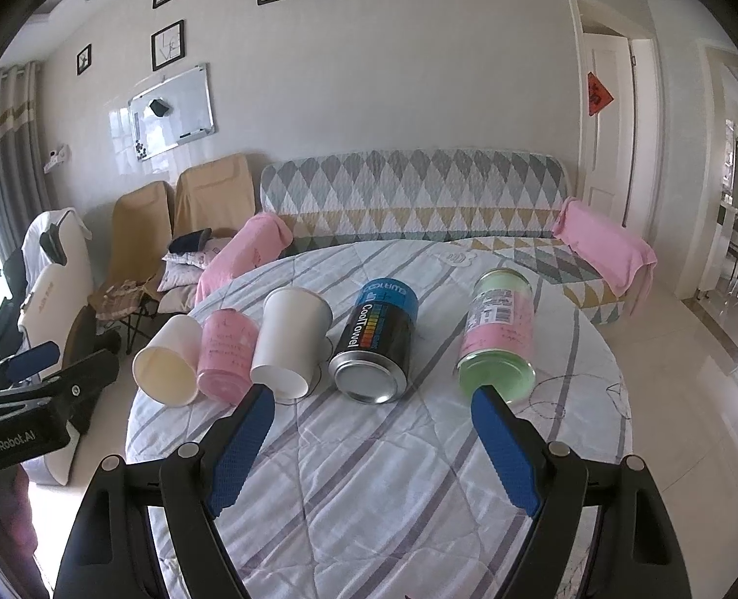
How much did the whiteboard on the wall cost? The photo can't show its price.
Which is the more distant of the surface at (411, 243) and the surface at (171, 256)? surface at (171, 256)
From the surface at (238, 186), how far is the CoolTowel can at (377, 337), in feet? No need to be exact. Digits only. 5
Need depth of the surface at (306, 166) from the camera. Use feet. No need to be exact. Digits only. 4
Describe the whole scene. A gripper with blue pads reaches towards a table covered with a striped white cloth, where several cups and cylindrical containers stand in a loose row. Behind the table are a long seat with a diamond-patterned cover and two tan chairs. A whiteboard and small framed pictures hang on the pale wall, and a red decoration is on a white door to the right.
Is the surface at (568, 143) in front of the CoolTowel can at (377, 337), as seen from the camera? no
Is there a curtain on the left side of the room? Yes, a grey curtain hangs at the far left.
